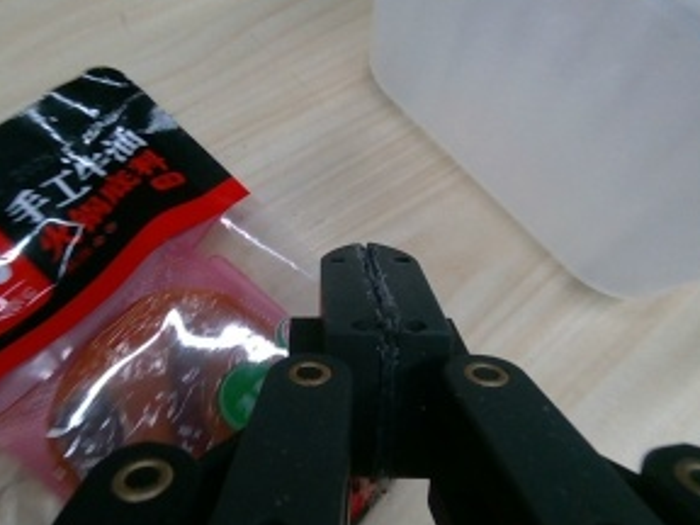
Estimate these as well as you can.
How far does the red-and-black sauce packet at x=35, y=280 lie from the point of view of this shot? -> Depth: 14.9 centimetres.
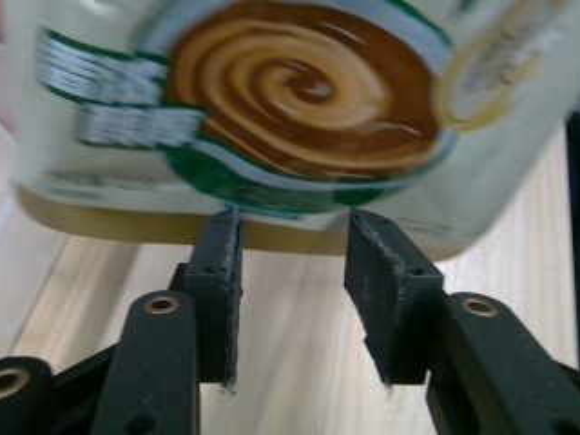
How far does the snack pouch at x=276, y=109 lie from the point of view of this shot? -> Depth: 9.9 centimetres.
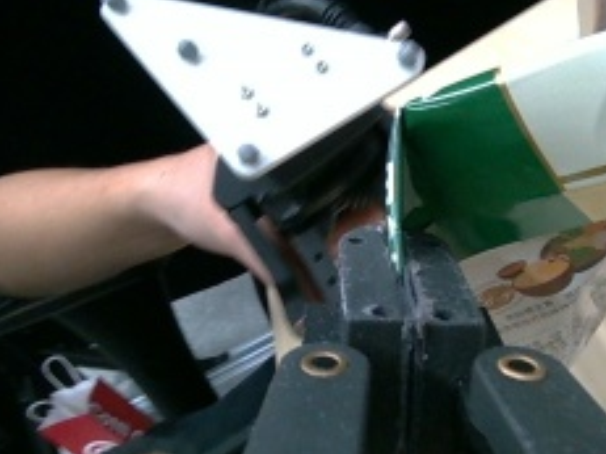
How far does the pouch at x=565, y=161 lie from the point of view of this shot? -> Depth: 9.6 centimetres.
